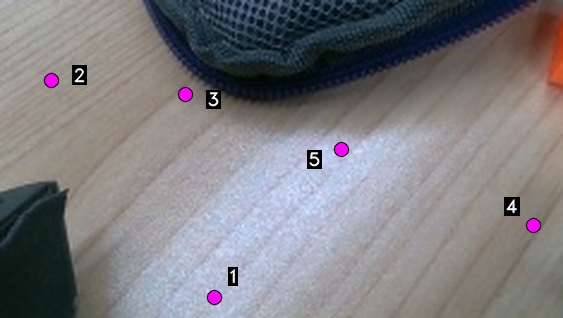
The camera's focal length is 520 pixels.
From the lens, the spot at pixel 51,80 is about 0.12 m away.
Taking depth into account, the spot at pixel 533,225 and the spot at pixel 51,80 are 0.11 m apart.
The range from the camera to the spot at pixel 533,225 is 0.10 m.
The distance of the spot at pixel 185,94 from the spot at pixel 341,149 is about 0.04 m.
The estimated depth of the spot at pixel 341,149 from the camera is 0.11 m.
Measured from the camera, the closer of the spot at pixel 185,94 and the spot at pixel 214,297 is the spot at pixel 214,297.
